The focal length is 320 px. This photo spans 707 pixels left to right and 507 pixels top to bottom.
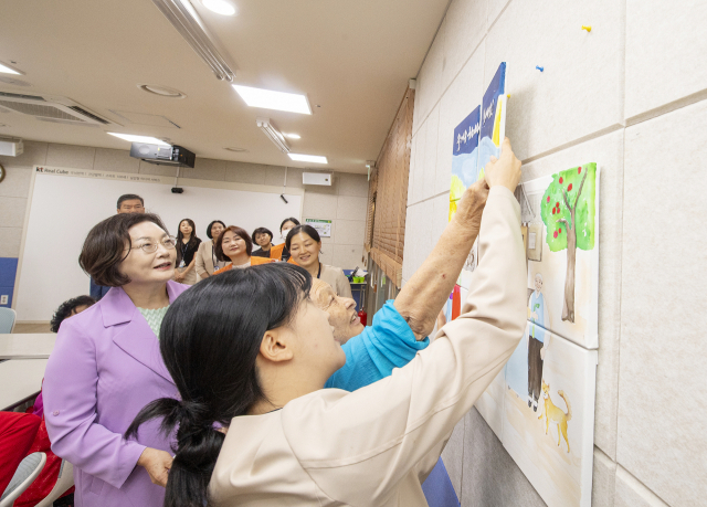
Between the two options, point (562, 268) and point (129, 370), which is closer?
point (562, 268)

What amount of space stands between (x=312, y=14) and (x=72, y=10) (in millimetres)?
1431

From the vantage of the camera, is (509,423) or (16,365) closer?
(509,423)

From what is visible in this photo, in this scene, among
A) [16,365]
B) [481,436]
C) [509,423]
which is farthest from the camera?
[16,365]

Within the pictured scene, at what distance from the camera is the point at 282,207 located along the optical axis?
21.0 feet

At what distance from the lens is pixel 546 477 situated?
2.13 feet

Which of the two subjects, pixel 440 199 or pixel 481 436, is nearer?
pixel 481 436

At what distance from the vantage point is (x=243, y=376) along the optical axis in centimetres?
70

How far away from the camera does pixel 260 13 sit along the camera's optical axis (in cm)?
185

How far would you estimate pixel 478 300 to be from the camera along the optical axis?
2.03 ft

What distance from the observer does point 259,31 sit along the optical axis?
2021 millimetres

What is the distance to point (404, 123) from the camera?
8.44 ft

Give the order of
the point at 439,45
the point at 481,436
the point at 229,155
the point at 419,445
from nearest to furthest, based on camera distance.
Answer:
the point at 419,445, the point at 481,436, the point at 439,45, the point at 229,155

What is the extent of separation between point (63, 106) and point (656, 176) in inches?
196

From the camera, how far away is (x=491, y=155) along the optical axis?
872mm

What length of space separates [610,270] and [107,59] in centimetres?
338

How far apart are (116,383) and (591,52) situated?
161 cm

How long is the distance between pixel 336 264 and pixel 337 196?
1393mm

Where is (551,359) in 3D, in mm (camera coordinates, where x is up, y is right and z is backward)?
(-219, 410, -670)

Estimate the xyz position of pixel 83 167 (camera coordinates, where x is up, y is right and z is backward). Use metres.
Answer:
(1.56, -4.91, -5.89)

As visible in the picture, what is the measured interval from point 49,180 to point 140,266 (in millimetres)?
6602

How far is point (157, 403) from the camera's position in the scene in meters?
0.78

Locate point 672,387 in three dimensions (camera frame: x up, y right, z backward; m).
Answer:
(-0.18, 0.42, -0.43)
